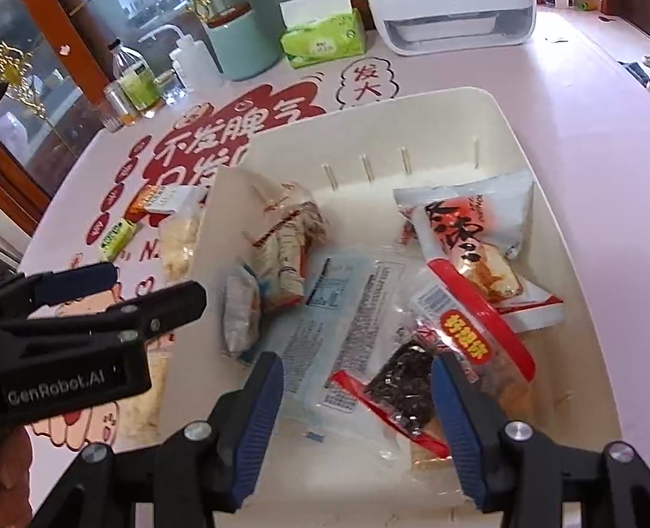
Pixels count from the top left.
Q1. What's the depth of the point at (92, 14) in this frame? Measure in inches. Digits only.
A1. 22.0

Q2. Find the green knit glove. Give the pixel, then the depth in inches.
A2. No green knit glove in this image

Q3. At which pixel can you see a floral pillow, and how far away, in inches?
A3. Floral pillow not visible

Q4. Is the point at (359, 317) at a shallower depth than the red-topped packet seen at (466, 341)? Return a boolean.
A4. False

